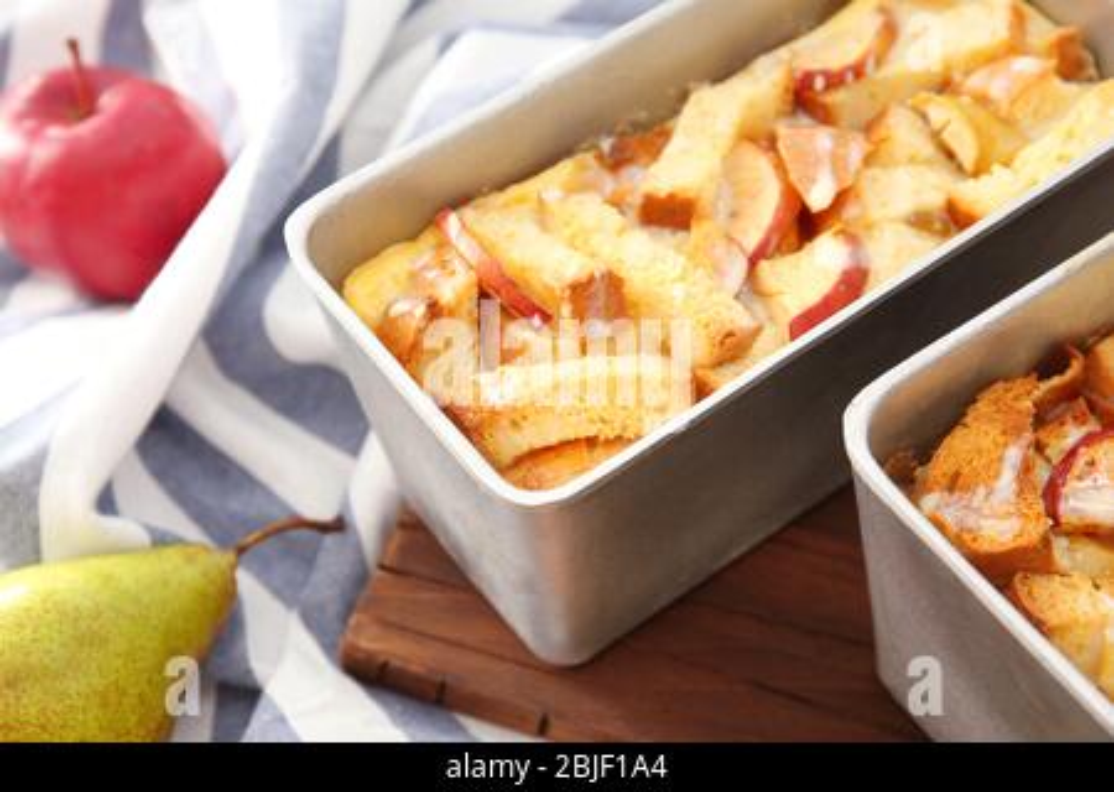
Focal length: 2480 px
To fit around the pear stem @ [288, 528], the fingers should spread 4 mm.
The span of the pear stem @ [288, 528] along its longest direction is 32 mm.
From the viewpoint of this photo, the apple slice @ [756, 201] is 694 mm away.
The apple slice @ [756, 201] has a width of 22 mm.
Of the two, the pear stem @ [288, 528] and the golden brown crust @ [991, 483], the farther is the pear stem.
